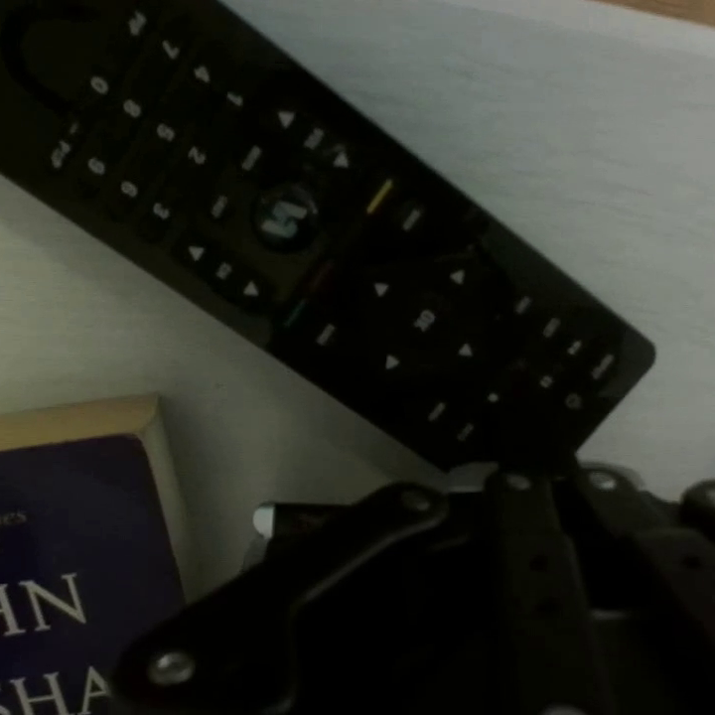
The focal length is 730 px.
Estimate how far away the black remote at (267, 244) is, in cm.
15.6
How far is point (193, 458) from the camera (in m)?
0.200
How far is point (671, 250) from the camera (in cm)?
19.0
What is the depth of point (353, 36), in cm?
17.0
